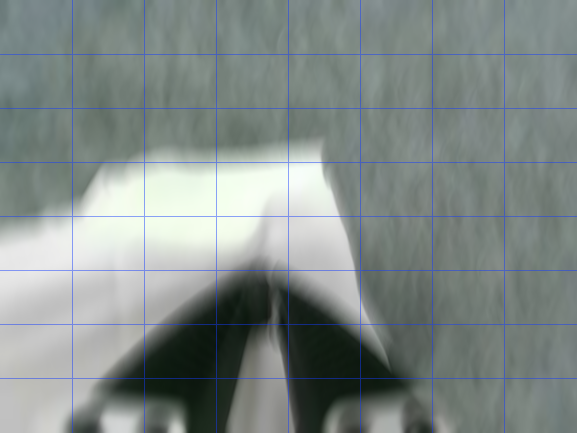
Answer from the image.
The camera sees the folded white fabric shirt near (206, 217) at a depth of 12.0 cm.
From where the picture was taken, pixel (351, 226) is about 14.1 cm away.
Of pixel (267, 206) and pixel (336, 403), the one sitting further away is pixel (267, 206).
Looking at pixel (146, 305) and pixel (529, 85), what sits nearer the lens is pixel (146, 305).
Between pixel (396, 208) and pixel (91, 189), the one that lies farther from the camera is pixel (396, 208).
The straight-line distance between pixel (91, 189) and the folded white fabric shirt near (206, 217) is 3.3 cm.
